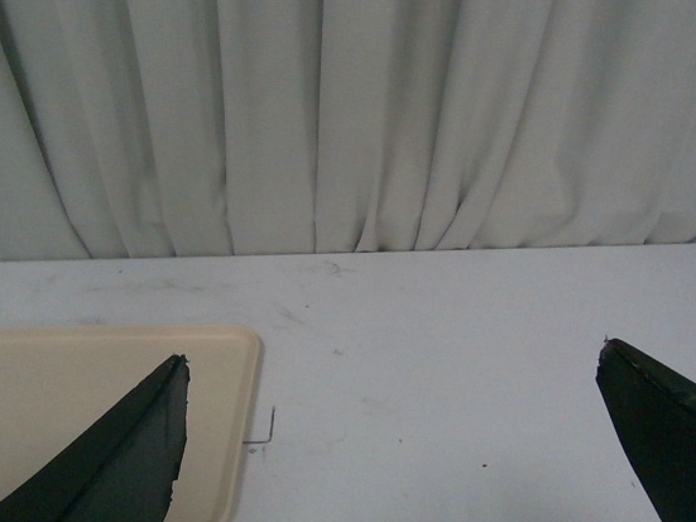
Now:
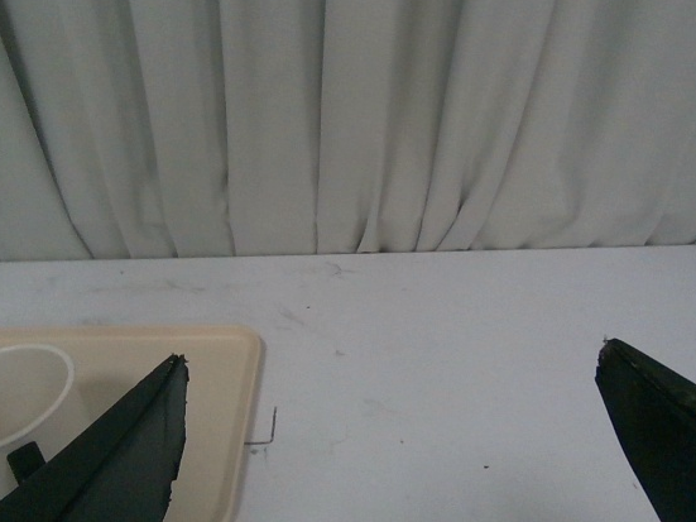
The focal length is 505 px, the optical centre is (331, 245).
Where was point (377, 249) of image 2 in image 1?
[375, 248]
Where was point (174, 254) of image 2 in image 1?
[173, 253]
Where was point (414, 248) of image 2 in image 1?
[413, 247]
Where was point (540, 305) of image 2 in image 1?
[538, 304]
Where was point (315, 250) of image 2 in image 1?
[313, 249]
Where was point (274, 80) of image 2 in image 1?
[272, 79]
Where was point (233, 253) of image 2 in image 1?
[231, 252]
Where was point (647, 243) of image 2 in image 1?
[646, 241]
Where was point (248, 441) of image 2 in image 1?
[246, 441]
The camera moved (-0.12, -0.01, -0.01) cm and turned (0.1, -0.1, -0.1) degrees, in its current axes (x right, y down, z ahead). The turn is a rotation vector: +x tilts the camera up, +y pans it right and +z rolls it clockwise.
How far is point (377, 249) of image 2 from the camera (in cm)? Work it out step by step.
In image 1: (375, 248)
Lens distortion: small
Without the rotation = (375, 248) rotated by (-0.1, 0.1, 0.1) degrees = (376, 249)
Disparity in x = 376 − 377 = -1 px, too small to triangulate
Depth by eye ≈ 62.2 cm
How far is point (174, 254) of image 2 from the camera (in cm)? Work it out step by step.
In image 1: (173, 253)
Lens distortion: small
Without the rotation = (173, 253) rotated by (-0.1, 0.1, 0.1) degrees = (174, 254)
Disparity in x = 174 − 174 = 0 px, too small to triangulate
Depth by eye ≈ 61.2 cm
